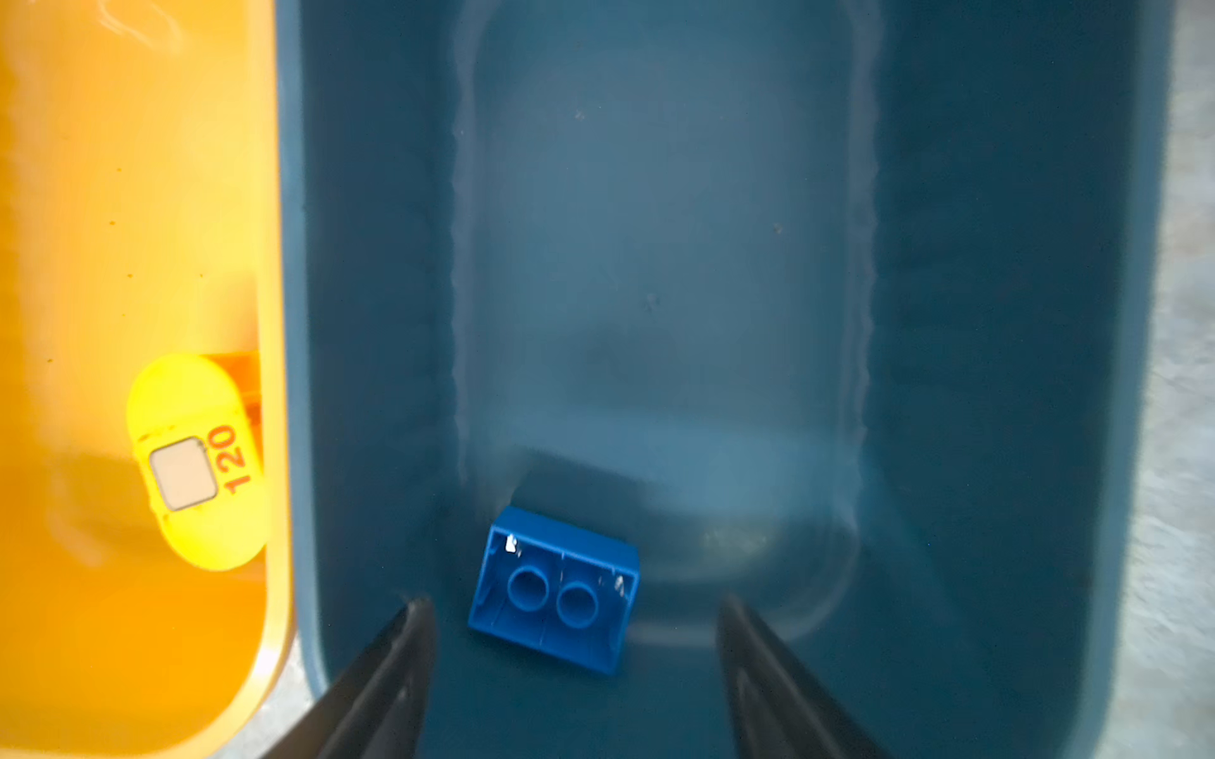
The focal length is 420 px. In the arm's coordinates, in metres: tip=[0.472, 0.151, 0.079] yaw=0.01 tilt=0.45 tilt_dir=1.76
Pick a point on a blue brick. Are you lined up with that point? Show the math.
Blue brick: pixel (555, 589)
Spot straight below the gripper: (582, 549)
Gap right in the picture ~ -0.009 m
Gap up in the picture ~ -0.013 m
Picture right, in the arm's axes = (cos(yaw), sin(yaw)) = (cos(0.01), sin(0.01)) = (1.000, 0.010)
Picture up, in the arm's axes = (-sin(yaw), cos(yaw)) = (-0.010, 1.000)
Move = gap right * picture right + gap up * picture up = -0.009 * (1.000, 0.010) + (-0.013) * (-0.010, 1.000) = (-0.009, -0.013) m
New position = tip + move = (0.472, 0.151) + (-0.009, -0.013) = (0.463, 0.138) m
Distance to move = sqrt((-0.009)**2 + (-0.013)**2) = 0.016 m
Lined up (within 0.02 m)? 0.016 < 0.02, so yes
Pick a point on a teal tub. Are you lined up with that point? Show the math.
Teal tub: pixel (986, 329)
Spot straight below the gripper: (582, 549)
Gap right in the picture ~ 0.100 m
Gap up in the picture ~ 0.061 m
Picture right, in the arm's axes = (cos(yaw), sin(yaw)) = (cos(0.01), sin(0.01)) = (1.000, 0.010)
Picture up, in the arm's axes = (-sin(yaw), cos(yaw)) = (-0.010, 1.000)
Move = gap right * picture right + gap up * picture up = 0.100 * (1.000, 0.010) + 0.061 * (-0.010, 1.000) = (0.099, 0.062) m
New position = tip + move = (0.472, 0.151) + (0.099, 0.062) = (0.571, 0.213) m
Distance to move = sqrt(0.099**2 + 0.062**2) = 0.117 m
Lined up (within 0.02 m)? 0.117 >= 0.02, so no
